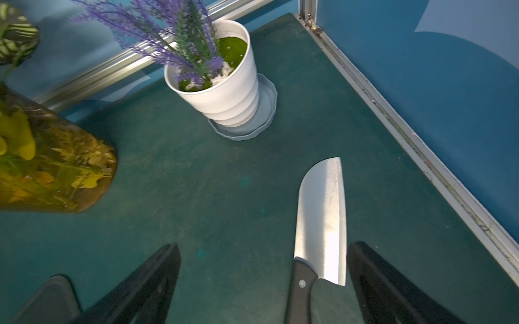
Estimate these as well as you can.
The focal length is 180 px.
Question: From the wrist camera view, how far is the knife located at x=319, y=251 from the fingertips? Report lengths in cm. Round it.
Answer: 18

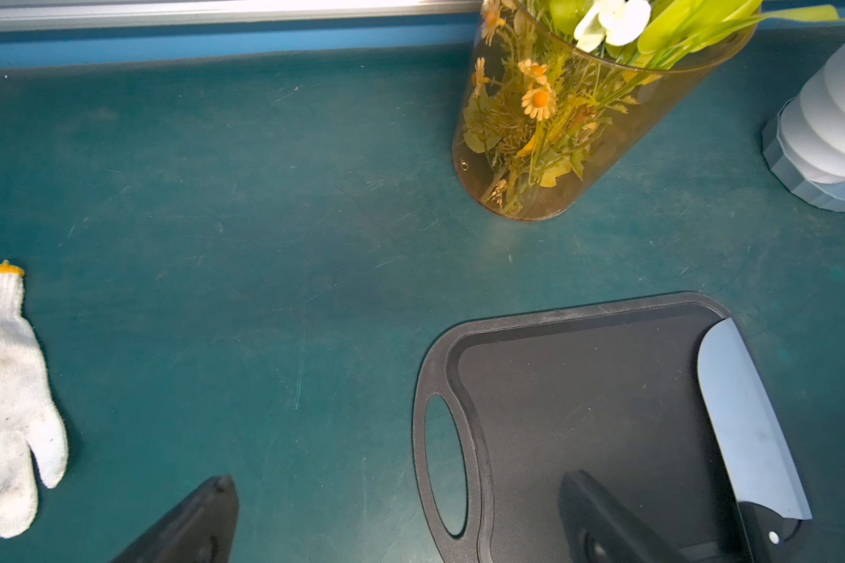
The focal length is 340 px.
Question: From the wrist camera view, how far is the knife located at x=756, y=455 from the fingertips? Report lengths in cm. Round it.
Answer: 35

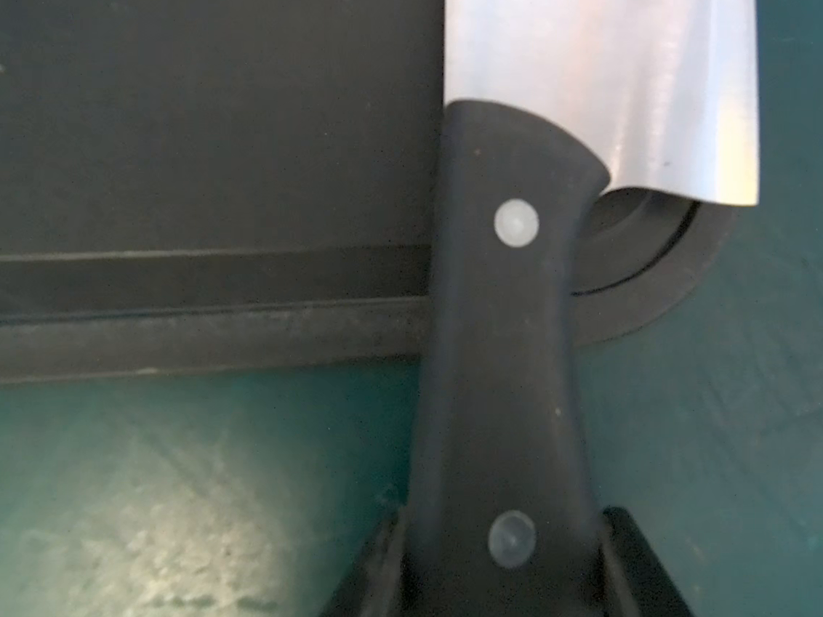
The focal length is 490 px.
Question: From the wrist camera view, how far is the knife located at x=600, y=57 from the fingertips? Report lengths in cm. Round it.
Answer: 10

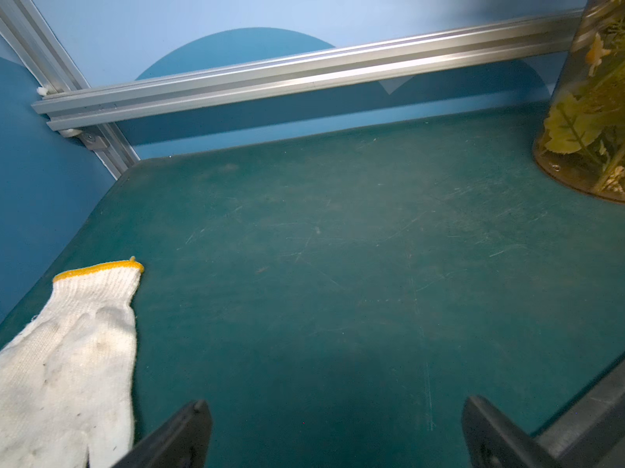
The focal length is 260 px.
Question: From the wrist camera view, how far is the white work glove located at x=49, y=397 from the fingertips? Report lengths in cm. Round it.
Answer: 20

